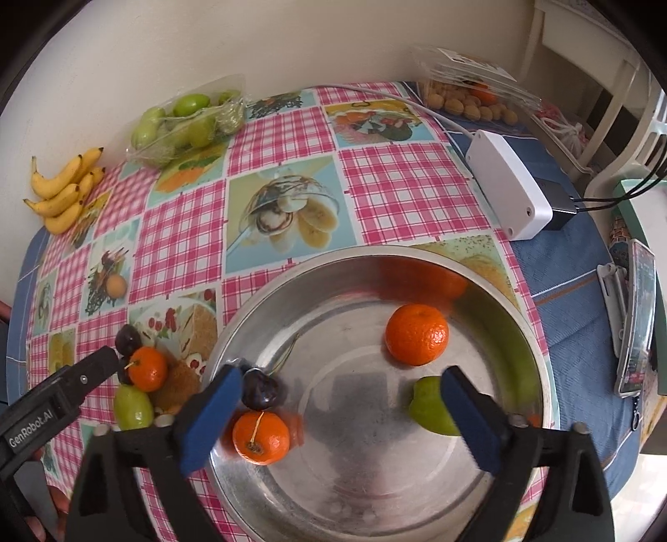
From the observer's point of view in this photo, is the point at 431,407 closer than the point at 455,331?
Yes

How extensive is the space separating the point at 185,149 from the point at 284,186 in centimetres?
18.7

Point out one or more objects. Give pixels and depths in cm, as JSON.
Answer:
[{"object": "green fruit", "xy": [428, 406], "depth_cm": 13.2}, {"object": "steel bowl", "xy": [537, 358], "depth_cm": 13.1}, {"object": "dark plum", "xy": [259, 390], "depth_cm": 15.1}]

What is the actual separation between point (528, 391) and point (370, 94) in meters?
0.41

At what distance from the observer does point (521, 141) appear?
0.26 metres

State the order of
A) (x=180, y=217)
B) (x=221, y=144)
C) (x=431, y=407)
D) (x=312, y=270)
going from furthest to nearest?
(x=221, y=144) → (x=180, y=217) → (x=312, y=270) → (x=431, y=407)

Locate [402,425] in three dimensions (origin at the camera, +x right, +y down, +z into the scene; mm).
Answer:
(44, 91, 156)

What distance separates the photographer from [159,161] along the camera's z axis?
25.5cm

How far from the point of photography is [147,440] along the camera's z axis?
53 millimetres

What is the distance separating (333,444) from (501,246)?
216 millimetres

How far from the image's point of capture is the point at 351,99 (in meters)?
0.29

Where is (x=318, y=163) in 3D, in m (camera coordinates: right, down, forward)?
(-0.021, -0.135, 0.241)

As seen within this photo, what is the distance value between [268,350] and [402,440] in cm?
11.5

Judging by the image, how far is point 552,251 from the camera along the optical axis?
19.2 centimetres

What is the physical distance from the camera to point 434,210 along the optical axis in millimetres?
215

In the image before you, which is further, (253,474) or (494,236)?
(494,236)

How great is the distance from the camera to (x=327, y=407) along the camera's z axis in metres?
0.16

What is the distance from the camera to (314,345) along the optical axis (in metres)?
0.18
